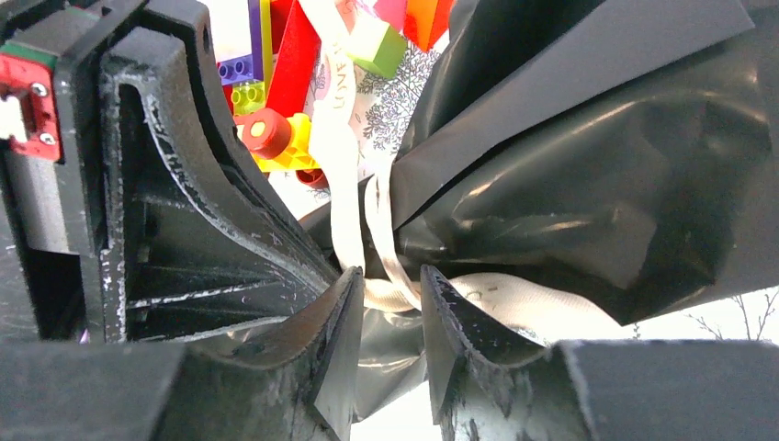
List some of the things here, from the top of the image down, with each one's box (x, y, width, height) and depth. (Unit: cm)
- red toy block: [265, 0, 56, 118]; 26.8 cm
- purple toy block: [247, 0, 18, 81]; 26.4 cm
- green toy block: [346, 16, 61, 62]; 23.5 cm
- red toy block: [0, 53, 62, 108]; 6.8 cm
- yellow toy block: [252, 113, 68, 60]; 24.2 cm
- red toy block: [296, 169, 33, 20]; 25.8 cm

